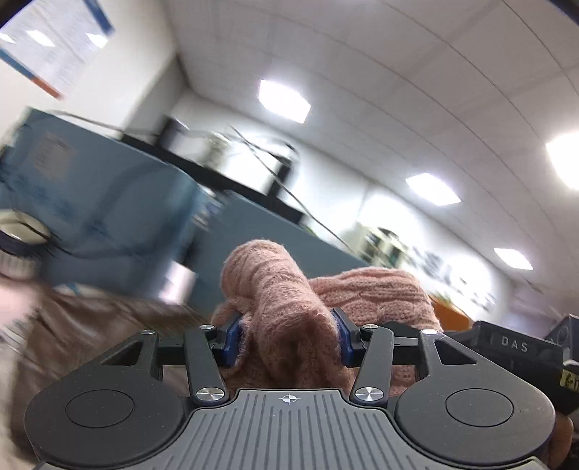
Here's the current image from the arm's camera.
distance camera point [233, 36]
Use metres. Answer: 2.111 metres
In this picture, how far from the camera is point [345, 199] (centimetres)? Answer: 404.2 centimetres
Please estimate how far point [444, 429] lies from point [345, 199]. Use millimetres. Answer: 4124 millimetres
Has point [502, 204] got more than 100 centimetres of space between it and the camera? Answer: yep
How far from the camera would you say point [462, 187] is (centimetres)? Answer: 285.8 centimetres
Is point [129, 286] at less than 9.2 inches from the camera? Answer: nope
